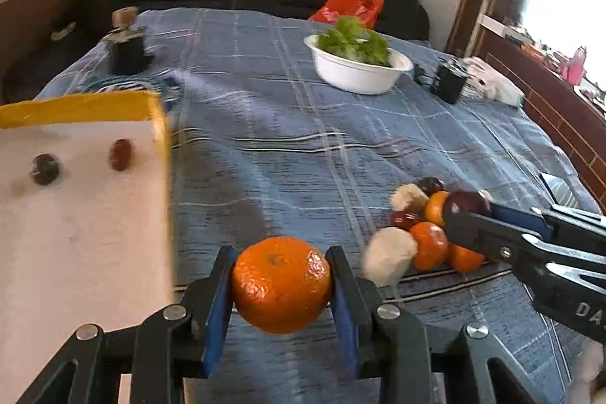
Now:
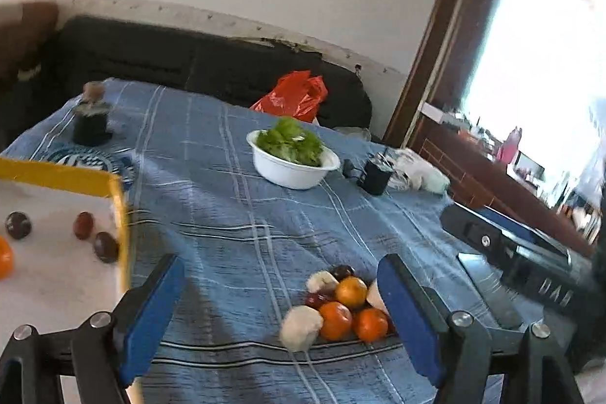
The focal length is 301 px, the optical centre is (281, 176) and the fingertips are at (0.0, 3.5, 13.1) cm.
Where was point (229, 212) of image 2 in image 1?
[292, 121]
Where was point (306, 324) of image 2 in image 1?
[395, 251]
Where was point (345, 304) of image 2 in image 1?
[438, 224]
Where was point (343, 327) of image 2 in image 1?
[437, 253]
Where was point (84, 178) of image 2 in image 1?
[119, 104]
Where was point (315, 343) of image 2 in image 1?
[406, 275]
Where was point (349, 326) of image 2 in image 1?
[443, 252]
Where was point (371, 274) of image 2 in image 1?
[460, 189]
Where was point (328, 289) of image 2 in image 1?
[417, 205]
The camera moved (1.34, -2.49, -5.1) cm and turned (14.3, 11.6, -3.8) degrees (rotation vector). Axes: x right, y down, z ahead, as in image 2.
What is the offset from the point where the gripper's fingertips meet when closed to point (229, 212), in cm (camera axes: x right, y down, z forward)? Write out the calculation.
In image 1: (292, 121)
Lens distortion: too large to triangulate
Depth ≈ 35.6 cm
Right of the camera ≈ -6.4 cm
Down from the camera ≈ 4.4 cm
From the fingertips = (right, down, depth) − fingertips = (-6.4, 4.4, 35.6) − (0.0, 3.5, 13.1) = (-6.4, 0.9, 22.5) cm
Between the fingers? no
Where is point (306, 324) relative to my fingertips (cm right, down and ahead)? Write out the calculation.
In image 1: (395, 251)
Lens distortion: too large to triangulate
Depth ≈ 22.2 cm
Right of the camera ≈ 2.0 cm
Down from the camera ≈ 12.0 cm
From the fingertips = (right, down, depth) − fingertips = (2.0, 12.0, 22.2) − (0.0, 3.5, 13.1) = (2.0, 8.5, 9.1) cm
Between the fingers? no
